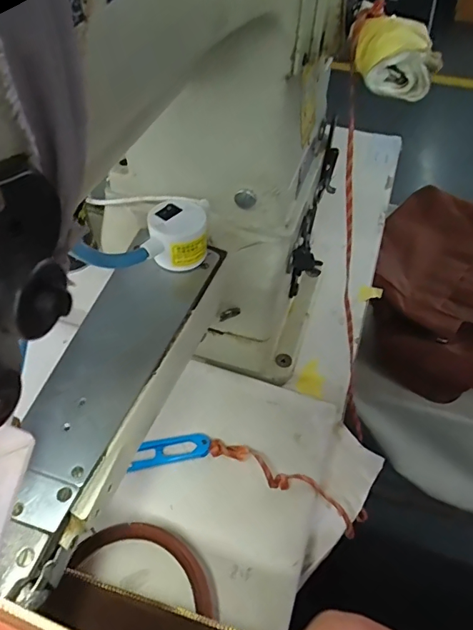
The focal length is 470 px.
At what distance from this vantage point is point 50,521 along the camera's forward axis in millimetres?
206

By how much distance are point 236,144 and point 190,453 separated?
0.227 m

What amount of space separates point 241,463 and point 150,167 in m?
0.224

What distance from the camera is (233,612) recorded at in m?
0.305

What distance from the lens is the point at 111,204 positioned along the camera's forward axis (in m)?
0.354

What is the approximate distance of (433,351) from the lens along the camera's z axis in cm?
61.7

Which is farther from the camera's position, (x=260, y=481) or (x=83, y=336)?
(x=260, y=481)

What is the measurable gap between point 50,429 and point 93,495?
0.127 feet

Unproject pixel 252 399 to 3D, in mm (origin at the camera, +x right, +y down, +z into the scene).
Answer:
(13, 70, 389)

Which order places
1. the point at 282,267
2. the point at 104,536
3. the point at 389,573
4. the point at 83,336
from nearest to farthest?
the point at 83,336 → the point at 104,536 → the point at 282,267 → the point at 389,573

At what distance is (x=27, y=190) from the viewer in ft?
0.319

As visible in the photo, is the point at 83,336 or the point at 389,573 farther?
the point at 389,573

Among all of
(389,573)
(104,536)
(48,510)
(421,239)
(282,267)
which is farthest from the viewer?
(421,239)

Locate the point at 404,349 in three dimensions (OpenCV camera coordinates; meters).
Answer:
(0.232, 0.048, 0.650)

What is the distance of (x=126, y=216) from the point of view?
35.3 cm

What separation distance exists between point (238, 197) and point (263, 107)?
65 millimetres

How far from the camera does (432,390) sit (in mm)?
644

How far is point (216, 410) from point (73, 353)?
0.501 feet

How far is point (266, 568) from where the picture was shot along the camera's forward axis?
319 millimetres

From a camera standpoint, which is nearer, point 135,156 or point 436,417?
point 135,156

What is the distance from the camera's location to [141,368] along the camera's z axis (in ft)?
0.848

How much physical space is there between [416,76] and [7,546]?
286 mm

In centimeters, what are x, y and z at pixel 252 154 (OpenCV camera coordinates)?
(1.0, -10.0, 29.3)
